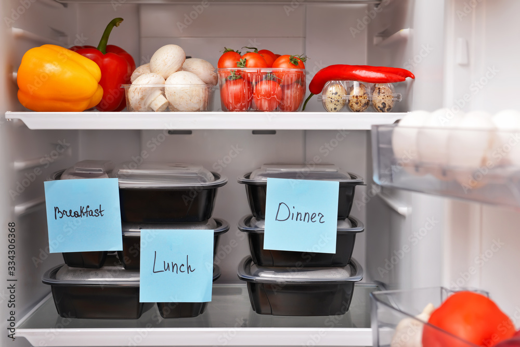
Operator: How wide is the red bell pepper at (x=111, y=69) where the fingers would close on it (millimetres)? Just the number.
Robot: 78
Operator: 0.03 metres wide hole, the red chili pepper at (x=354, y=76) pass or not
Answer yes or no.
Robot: Yes.
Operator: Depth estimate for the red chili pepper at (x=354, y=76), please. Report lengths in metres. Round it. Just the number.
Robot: 0.64
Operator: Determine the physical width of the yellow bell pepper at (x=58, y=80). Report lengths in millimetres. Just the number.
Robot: 91
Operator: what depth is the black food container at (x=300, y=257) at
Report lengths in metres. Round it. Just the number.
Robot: 0.65
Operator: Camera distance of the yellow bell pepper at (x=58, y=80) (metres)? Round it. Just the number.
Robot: 0.61
